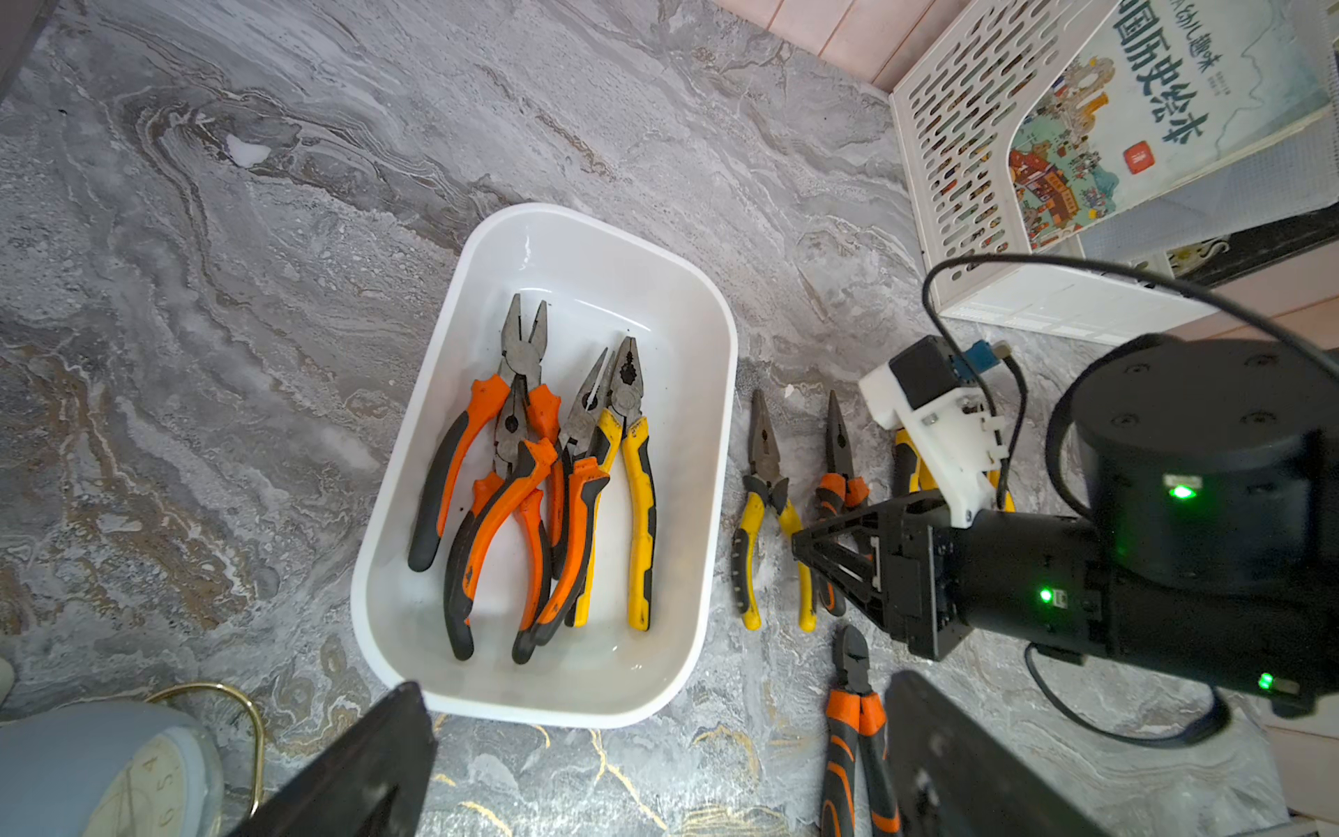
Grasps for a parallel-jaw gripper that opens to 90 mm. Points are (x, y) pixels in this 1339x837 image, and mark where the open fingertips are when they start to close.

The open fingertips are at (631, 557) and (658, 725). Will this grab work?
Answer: Yes

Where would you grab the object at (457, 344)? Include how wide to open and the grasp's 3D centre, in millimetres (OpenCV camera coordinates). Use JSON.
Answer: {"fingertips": [[656, 485], [728, 527]], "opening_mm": 54, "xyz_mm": [22, 46, 294]}

